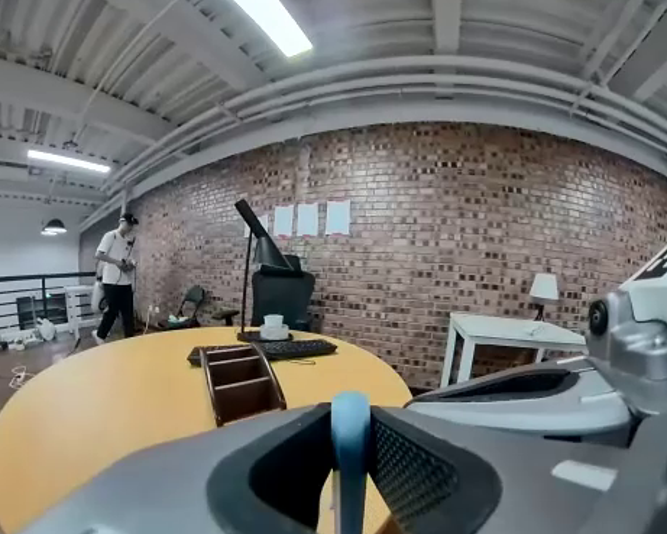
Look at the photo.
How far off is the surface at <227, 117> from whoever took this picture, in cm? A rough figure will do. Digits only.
206
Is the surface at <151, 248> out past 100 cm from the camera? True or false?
True.
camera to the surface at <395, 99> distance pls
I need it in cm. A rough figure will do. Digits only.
185
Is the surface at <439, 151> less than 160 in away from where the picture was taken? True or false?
True.
